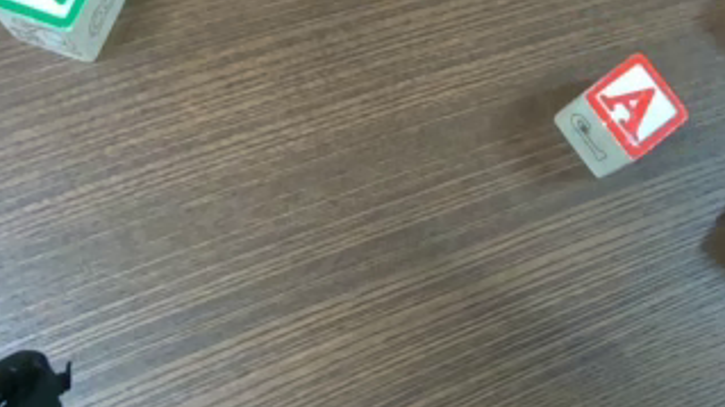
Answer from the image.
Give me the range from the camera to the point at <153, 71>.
Approximately 26.9 cm.
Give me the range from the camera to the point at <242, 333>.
Approximately 25.6 cm.
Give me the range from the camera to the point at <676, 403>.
Approximately 26.4 cm.
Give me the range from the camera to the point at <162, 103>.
Approximately 26.7 cm.
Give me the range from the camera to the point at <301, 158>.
Approximately 26.8 cm.
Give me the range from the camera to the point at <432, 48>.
Approximately 27.9 cm.
